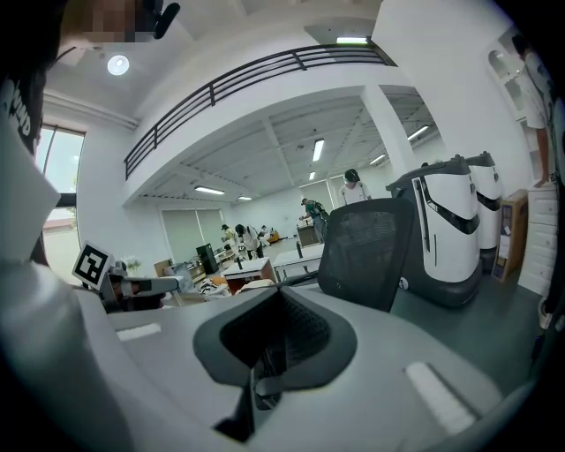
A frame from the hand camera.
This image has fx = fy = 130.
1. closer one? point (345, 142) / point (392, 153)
It's point (392, 153).
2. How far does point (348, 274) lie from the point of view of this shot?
Close to 1.6 ft.
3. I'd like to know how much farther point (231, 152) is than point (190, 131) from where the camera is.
About 3.2 ft.
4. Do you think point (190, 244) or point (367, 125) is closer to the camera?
Closer: point (367, 125)
